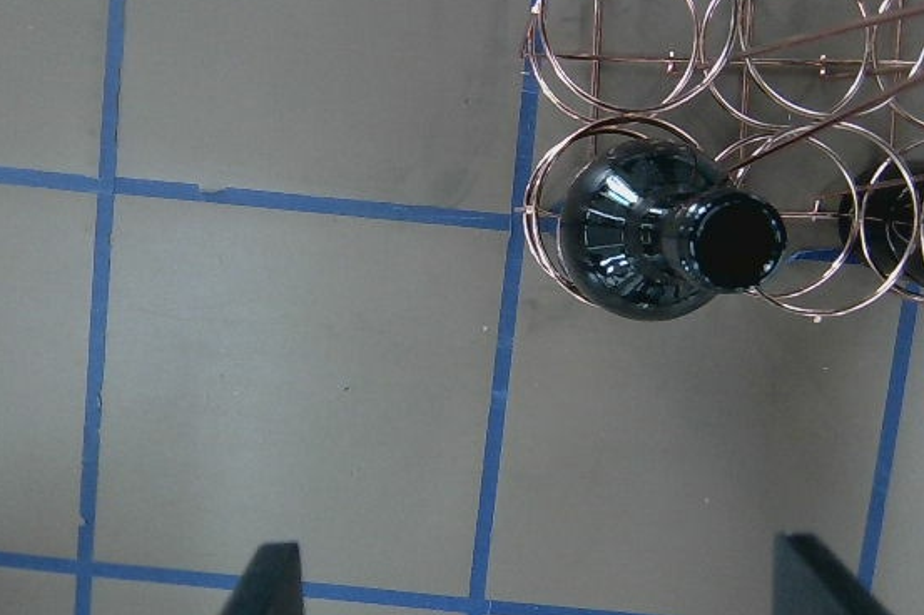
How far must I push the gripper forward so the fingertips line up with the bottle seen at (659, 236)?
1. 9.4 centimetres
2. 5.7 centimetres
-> 1.
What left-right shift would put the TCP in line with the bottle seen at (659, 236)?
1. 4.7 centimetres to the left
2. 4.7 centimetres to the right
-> 2.
